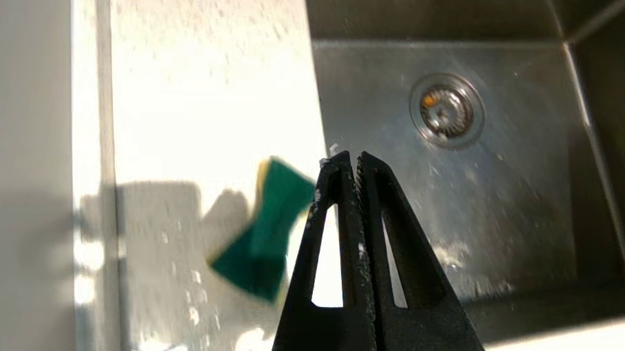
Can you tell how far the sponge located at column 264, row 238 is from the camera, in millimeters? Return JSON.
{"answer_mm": 299}
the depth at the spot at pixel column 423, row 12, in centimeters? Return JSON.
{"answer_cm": 59}
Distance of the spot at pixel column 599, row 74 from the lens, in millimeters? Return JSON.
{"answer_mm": 660}
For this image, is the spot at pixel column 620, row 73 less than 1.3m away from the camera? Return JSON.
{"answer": true}
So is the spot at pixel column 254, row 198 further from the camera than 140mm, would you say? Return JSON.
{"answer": true}
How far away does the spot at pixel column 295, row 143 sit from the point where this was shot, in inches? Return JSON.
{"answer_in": 13}
